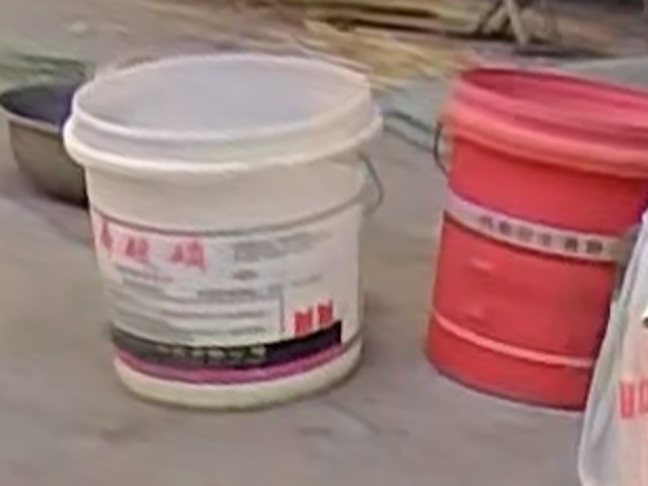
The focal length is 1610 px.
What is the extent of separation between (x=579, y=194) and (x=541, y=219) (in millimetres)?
60

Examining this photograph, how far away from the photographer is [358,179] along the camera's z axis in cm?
143.2

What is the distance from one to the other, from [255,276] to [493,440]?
25.2 cm

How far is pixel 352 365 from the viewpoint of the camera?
1.518 meters

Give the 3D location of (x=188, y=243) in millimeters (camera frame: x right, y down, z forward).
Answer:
(-114, 0, 1388)

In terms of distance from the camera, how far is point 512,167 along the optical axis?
1.483m

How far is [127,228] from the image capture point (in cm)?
141.8

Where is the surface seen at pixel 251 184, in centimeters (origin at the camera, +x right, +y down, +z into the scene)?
(-6.0, -4.9, 136.0)

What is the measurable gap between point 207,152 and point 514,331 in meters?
0.349

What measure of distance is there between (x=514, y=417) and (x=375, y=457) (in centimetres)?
13.9

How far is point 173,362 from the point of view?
1470 mm

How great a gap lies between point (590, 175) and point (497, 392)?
23.7cm

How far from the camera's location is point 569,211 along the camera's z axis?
1470mm

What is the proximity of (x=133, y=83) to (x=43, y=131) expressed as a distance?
0.173 metres

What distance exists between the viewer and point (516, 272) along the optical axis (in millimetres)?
1479

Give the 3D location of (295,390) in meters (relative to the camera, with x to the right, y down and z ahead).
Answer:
(-0.026, 0.136, 1.501)

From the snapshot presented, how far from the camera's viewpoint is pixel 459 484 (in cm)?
128.4

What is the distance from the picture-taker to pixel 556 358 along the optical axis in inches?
57.64
